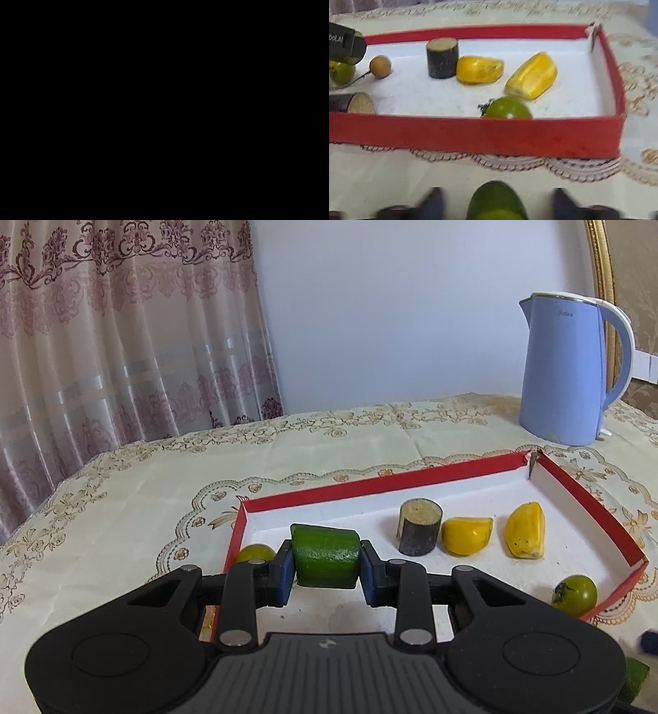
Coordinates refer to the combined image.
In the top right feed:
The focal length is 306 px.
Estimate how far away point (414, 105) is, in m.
0.278
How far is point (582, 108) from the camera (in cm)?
25.0
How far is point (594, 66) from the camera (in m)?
0.306
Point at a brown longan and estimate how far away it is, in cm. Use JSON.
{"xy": [381, 66], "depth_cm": 32.0}
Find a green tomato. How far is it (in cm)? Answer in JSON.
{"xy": [509, 107], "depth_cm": 20.3}
